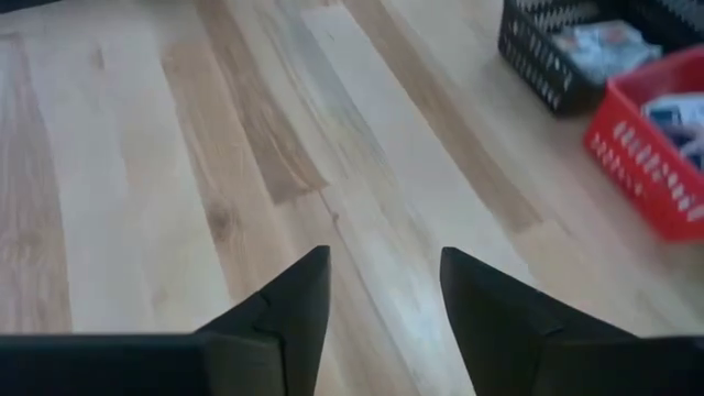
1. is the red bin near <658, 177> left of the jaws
Nope
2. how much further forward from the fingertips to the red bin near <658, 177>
Close to 11.3 cm.
